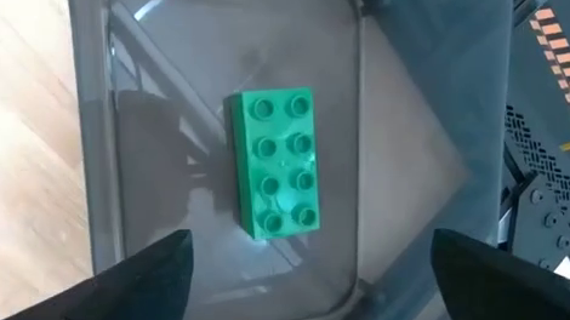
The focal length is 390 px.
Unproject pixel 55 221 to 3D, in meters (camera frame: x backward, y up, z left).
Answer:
(-0.150, -0.024, 0.091)

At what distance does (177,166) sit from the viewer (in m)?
0.160

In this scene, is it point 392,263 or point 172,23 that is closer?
point 172,23

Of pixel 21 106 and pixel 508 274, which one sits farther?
pixel 21 106

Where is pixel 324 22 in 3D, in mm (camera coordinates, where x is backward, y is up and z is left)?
(-177, 61, -17)

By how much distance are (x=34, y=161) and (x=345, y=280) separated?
0.145 meters

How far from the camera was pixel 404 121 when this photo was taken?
0.195 meters

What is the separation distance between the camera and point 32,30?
0.142m

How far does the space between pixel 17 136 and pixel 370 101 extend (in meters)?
0.149

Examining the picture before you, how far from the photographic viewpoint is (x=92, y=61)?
149 millimetres

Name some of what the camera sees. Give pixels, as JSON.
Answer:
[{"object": "green brick", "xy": [274, 165]}]

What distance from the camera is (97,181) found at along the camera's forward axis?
0.501 ft

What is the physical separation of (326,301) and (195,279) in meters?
0.064

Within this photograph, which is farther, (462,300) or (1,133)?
(1,133)

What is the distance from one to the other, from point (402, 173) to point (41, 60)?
6.46 inches

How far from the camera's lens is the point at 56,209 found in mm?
150

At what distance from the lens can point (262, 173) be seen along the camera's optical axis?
5.89 inches

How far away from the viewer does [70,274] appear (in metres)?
0.153
